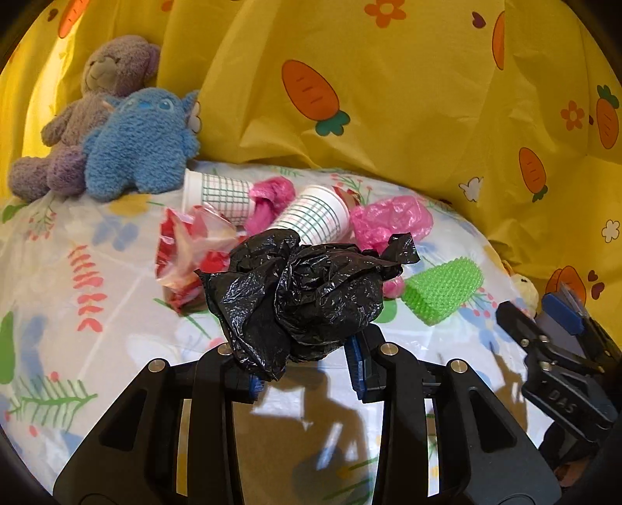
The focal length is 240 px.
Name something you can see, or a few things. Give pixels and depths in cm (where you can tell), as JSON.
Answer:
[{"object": "flowered tablecloth", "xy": [58, 272]}, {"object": "crumpled black plastic bag", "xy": [307, 291], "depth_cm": 8.5}]

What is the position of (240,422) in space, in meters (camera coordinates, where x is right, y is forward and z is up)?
(-0.042, 0.115, -0.110)

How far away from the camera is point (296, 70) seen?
0.319 meters

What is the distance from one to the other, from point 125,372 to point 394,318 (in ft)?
0.765

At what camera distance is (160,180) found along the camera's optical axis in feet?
0.875

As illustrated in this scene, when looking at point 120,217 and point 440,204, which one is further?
point 440,204

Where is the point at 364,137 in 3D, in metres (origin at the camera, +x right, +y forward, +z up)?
(0.103, 0.393, 0.202)

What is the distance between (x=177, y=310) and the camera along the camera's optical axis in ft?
0.541

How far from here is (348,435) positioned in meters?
0.118

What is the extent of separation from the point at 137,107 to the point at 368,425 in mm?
459

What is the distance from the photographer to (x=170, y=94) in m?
0.282

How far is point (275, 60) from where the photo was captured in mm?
286

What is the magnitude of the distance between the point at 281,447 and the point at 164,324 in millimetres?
123

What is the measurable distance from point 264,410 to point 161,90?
447mm

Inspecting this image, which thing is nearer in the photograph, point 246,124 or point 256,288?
point 256,288

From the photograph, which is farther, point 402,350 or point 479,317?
point 479,317

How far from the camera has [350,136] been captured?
0.402m

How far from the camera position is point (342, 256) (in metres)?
0.096
